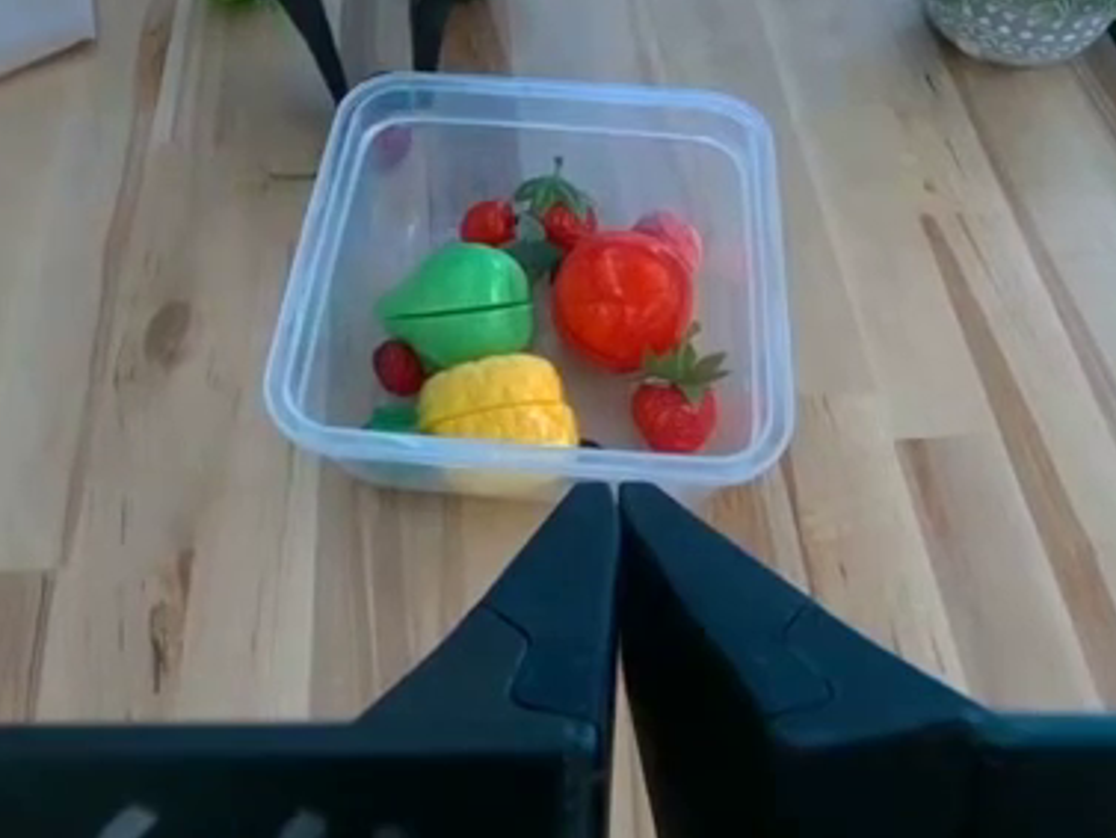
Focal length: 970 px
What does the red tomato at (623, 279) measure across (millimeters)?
about 53 mm
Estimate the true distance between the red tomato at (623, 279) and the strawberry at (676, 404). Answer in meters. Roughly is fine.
about 0.05 m
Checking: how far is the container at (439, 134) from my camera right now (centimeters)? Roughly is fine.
about 40 cm
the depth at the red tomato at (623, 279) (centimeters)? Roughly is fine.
about 36 cm
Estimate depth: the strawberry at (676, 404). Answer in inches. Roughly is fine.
about 14 in
